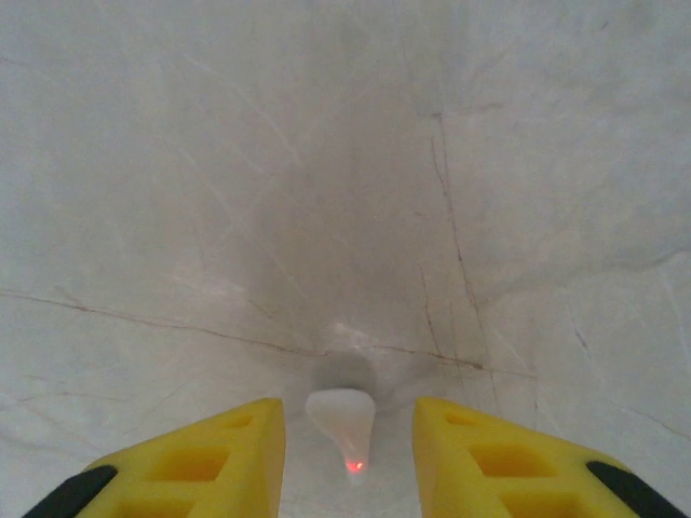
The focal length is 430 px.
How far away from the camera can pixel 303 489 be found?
12.1 centimetres

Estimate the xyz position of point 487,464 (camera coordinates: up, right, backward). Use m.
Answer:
(-0.034, 0.025, -0.071)

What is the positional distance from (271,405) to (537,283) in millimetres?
62

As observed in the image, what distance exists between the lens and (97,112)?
0.083 m

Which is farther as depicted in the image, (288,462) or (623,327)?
(288,462)

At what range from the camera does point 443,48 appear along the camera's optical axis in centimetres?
7.4

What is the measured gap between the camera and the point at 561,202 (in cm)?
8.3

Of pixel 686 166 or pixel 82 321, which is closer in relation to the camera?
pixel 686 166

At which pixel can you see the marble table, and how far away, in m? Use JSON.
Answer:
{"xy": [325, 162], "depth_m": 0.084}

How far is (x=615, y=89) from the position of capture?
0.075 meters

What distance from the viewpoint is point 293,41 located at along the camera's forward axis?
2.97 inches

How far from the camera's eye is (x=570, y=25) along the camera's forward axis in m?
0.071

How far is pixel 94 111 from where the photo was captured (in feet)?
0.272

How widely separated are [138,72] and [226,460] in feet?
0.234

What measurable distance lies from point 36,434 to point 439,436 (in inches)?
4.61

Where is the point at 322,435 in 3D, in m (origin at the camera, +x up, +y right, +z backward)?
(-0.047, -0.005, -0.113)

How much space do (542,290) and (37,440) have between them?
0.142m

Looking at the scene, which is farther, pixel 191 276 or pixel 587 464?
pixel 191 276
